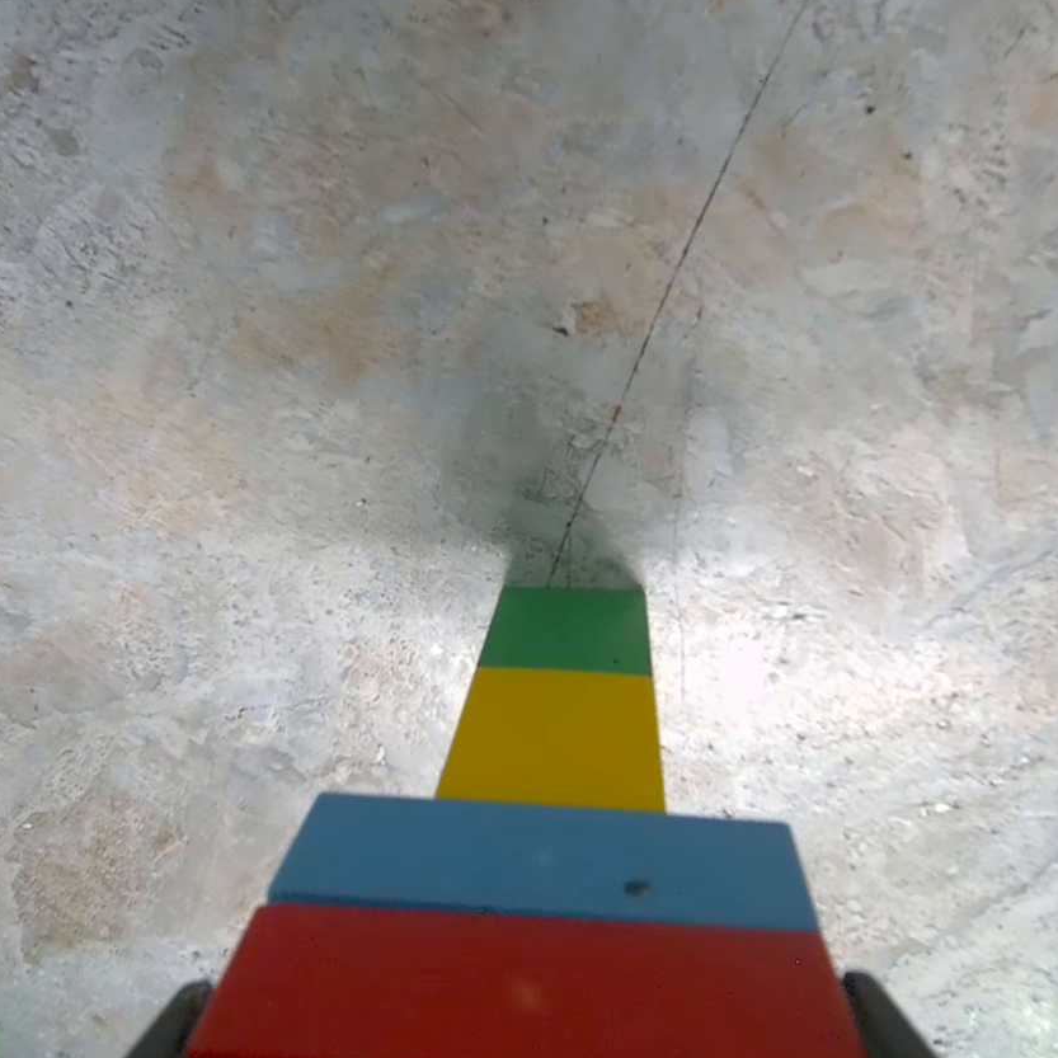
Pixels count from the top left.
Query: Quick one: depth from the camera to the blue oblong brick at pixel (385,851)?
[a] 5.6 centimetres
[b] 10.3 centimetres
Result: b
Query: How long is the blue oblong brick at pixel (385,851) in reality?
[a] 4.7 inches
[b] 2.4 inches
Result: b
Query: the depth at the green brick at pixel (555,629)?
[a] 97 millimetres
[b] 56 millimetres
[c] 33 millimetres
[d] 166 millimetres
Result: d
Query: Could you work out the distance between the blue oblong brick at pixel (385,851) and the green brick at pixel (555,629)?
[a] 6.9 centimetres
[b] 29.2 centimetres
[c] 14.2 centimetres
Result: a
